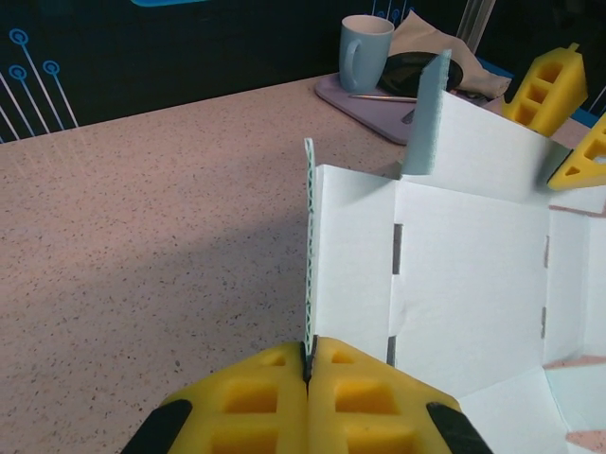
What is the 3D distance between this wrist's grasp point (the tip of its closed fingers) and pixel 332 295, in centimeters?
2.9

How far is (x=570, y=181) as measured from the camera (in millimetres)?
193

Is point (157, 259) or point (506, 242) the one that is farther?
point (157, 259)

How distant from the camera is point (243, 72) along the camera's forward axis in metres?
0.606

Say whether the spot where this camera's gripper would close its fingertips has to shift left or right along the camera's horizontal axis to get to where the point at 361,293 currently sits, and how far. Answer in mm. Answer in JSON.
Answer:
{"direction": "right", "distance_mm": 19}

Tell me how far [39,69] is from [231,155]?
0.857 ft

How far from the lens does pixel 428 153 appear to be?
11.6 centimetres

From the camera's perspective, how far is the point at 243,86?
2.038 ft

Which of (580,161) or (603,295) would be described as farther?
(603,295)

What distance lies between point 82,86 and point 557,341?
597 millimetres

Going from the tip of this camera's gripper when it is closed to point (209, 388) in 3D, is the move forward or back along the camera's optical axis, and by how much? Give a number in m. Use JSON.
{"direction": "back", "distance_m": 0.027}

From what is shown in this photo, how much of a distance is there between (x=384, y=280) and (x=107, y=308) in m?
0.291

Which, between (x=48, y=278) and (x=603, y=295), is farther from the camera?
(x=48, y=278)

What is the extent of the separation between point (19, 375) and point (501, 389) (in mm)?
347

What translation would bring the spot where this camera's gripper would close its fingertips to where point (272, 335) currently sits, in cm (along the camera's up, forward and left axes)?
(-6.2, 23.2, 2.8)

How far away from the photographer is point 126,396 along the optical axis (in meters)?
0.283

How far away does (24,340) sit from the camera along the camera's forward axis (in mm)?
309

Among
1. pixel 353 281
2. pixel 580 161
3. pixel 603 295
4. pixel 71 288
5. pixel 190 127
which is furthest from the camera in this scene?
pixel 190 127

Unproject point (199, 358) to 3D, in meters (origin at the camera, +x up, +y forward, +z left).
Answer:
(-0.111, 0.307, 0.087)

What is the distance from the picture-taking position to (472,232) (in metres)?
0.177

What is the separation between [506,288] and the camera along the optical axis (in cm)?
19.8

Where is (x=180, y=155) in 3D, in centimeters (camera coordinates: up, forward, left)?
(9.5, 49.3, 16.4)

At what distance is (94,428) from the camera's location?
0.267m

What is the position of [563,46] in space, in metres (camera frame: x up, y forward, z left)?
(0.091, 0.185, -0.133)

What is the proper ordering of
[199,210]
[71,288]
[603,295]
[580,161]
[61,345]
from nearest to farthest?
[580,161]
[603,295]
[61,345]
[71,288]
[199,210]

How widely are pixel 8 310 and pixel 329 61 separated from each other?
0.605 m

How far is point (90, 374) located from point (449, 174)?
30.5 cm
